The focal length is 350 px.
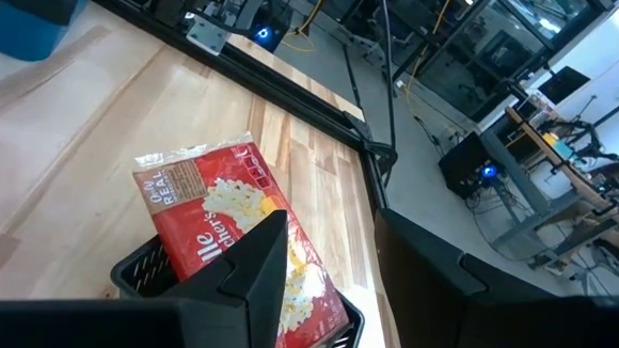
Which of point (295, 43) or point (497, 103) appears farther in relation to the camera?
point (497, 103)

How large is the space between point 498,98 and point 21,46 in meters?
4.97

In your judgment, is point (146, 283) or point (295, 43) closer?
point (146, 283)

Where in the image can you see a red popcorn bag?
[234,236]

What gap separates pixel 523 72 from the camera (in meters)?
4.20

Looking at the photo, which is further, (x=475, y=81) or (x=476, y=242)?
(x=475, y=81)

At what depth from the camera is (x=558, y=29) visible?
3.96 metres

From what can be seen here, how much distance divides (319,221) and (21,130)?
0.30 meters

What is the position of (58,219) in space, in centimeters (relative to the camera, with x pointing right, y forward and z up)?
(-17.7, 24.2, -3.2)

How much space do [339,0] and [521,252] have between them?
11.470ft

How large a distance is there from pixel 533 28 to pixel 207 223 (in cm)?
492.4

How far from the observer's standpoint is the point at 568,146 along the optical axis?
305.7 centimetres

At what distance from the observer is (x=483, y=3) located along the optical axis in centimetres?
383.1

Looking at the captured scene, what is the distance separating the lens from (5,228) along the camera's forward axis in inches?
8.64

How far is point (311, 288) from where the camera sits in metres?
0.25

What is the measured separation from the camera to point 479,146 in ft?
10.61

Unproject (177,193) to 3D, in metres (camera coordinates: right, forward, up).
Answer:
(-0.085, 0.223, -0.013)

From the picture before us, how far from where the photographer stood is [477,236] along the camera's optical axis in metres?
3.00
